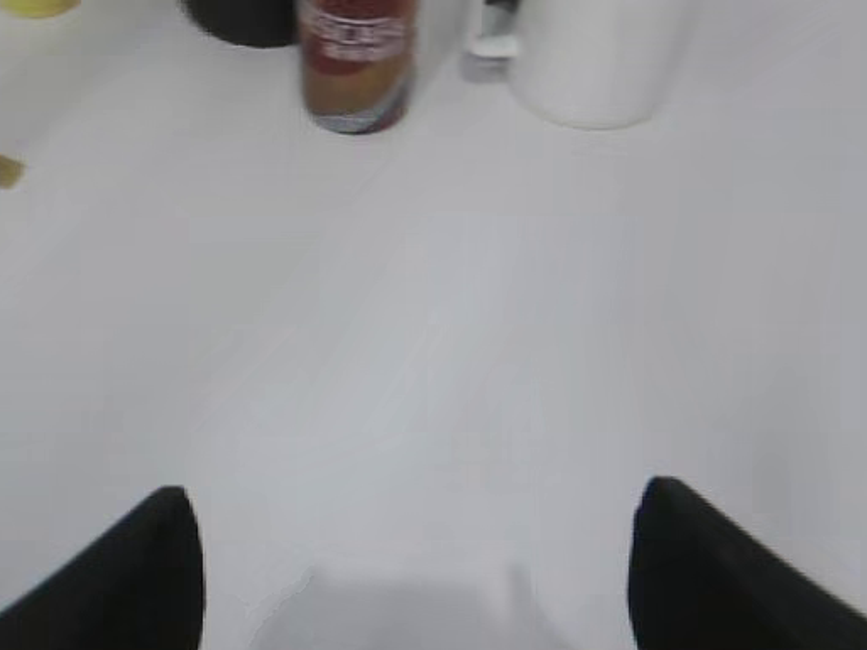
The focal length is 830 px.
To line the hand up with the bottle located at (x=357, y=43), how far left or right, and how far up or down? 0.023 m to the left, 0.055 m up.
What is the remaining forward travel for the fingers to reach the bottle located at (x=357, y=43)? Roughly 0.291 m.
